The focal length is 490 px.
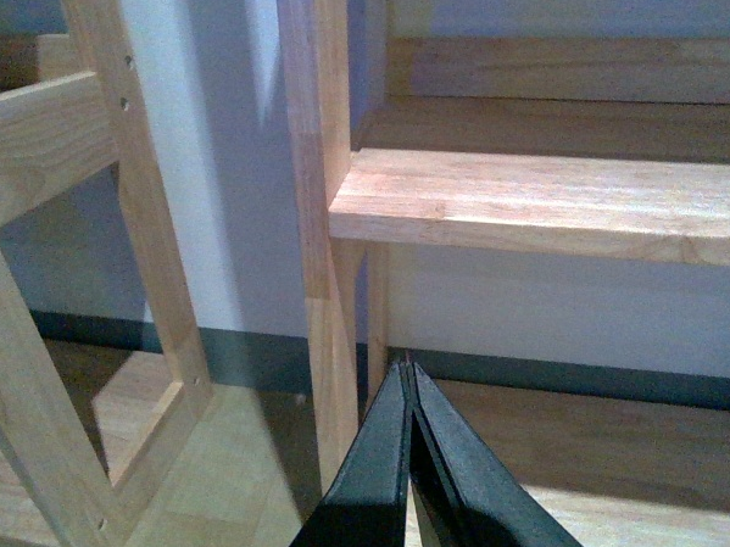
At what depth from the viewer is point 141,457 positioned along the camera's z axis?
63.1 cm

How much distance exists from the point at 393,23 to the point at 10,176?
38.3 cm

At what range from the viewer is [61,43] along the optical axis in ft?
1.71

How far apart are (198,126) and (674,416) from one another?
2.418 feet

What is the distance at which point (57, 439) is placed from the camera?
1.560 feet

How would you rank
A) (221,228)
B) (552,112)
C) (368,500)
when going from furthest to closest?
(221,228) → (552,112) → (368,500)

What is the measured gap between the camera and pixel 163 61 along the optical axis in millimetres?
552

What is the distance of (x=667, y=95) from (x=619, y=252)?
30.8cm

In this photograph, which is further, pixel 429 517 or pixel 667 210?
pixel 667 210

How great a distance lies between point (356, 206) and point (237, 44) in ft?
1.17

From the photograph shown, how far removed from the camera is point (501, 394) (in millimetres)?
708

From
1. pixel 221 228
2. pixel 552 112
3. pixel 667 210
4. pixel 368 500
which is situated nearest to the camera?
pixel 368 500

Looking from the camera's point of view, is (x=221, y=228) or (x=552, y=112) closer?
(x=552, y=112)

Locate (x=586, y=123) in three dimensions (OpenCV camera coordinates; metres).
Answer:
(0.190, -0.129, 0.414)

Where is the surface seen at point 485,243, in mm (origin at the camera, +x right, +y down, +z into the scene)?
(66, -17, 266)

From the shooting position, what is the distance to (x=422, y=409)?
82 millimetres

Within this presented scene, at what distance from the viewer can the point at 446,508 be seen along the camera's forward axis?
0.227ft

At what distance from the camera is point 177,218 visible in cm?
66.7

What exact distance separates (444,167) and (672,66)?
0.29 meters

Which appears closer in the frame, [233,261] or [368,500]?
[368,500]

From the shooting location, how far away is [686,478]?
59.1cm

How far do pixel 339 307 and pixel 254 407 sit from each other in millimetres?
527

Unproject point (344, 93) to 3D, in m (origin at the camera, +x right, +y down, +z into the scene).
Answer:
(-0.012, -0.107, 0.286)
